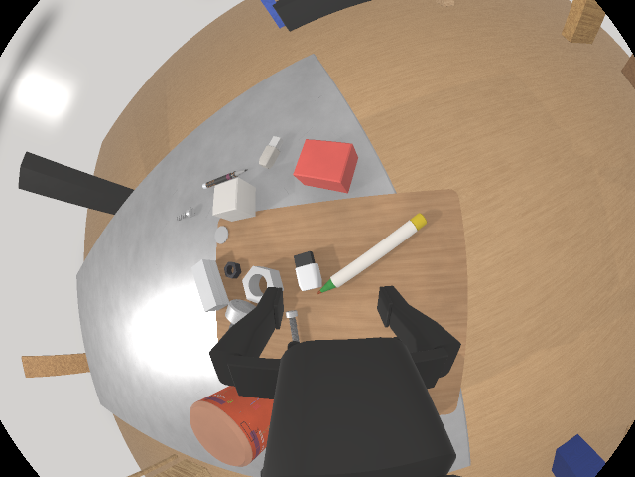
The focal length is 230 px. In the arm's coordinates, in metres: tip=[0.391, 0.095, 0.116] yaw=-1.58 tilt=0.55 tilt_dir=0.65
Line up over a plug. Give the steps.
Plug: at (308, 271)
Spot straight below the gripper: (356, 290)
Error right in the image ≈ -0.045 m
Error up in the image ≈ 0.019 m
Image right, in the arm's axes = (cos(yaw), sin(yaw)) = (cos(-1.58), sin(-1.58)) = (-0.009, -1.000)
Image up, in the arm's axes = (-sin(yaw), cos(yaw)) = (1.000, -0.009)
Move = error right × image right + error up × image up = -0.045 × (-0.009, -1.000) + 0.019 × (1.000, -0.009) = (0.019, 0.045) m
Goal = tip + move = (0.391, 0.095) + (0.019, 0.045) = (0.410, 0.140) m
Length of the move = √(0.019² + 0.045²) = 0.049 m
Lined up before moving (within 0.02 m)? 0.049 ≥ 0.02, so no
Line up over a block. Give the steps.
Block: at (326, 165)
Spot straight below the gripper: (356, 290)
Error right in the image ≈ -0.019 m
Error up in the image ≈ 0.121 m
Image right, in the arm's axes = (cos(yaw), sin(yaw)) = (cos(-1.58), sin(-1.58)) = (-0.009, -1.000)
Image up, in the arm's axes = (-sin(yaw), cos(yaw)) = (1.000, -0.009)
Move = error right × image right + error up × image up = -0.019 × (-0.009, -1.000) + 0.121 × (1.000, -0.009) = (0.121, 0.018) m
Goal = tip + move = (0.391, 0.095) + (0.121, 0.018) = (0.512, 0.113) m
Length of the move = √(0.121² + 0.018²) = 0.122 m
Lined up before moving (within 0.02 m)? 0.122 ≥ 0.02, so no
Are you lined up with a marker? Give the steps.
Marker: at (375, 252)
Spot straight below the gripper: (356, 290)
Error right in the image ≈ 0.022 m
Error up in the image ≈ 0.035 m
Image right, in the arm's axes = (cos(yaw), sin(yaw)) = (cos(-1.58), sin(-1.58)) = (-0.009, -1.000)
Image up, in the arm's axes = (-sin(yaw), cos(yaw)) = (1.000, -0.009)
Move = error right × image right + error up × image up = 0.022 × (-0.009, -1.000) + 0.035 × (1.000, -0.009) = (0.035, -0.022) m
Goal = tip + move = (0.391, 0.095) + (0.035, -0.022) = (0.426, 0.073) m
Length of the move = √(0.035² + (-0.022)²) = 0.041 m
Lined up (within 0.02 m)? 0.041 ≥ 0.02, so no
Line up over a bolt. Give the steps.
Bolt: at (293, 324)
Spot straight below the gripper: (356, 290)
Error right in the image ≈ -0.065 m
Error up in the image ≈ -0.038 m
Image right, in the arm's axes = (cos(yaw), sin(yaw)) = (cos(-1.58), sin(-1.58)) = (-0.009, -1.000)
Image up, in the arm's axes = (-sin(yaw), cos(yaw)) = (1.000, -0.009)
Move = error right × image right + error up × image up = -0.065 × (-0.009, -1.000) + (-0.038) × (1.000, -0.009) = (-0.037, 0.065) m
Goal = tip + move = (0.391, 0.095) + (-0.037, 0.065) = (0.354, 0.160) m
Length of the move = √((-0.037)² + 0.065²) = 0.075 m
Lined up before moving (within 0.02 m)? 0.075 ≥ 0.02, so no
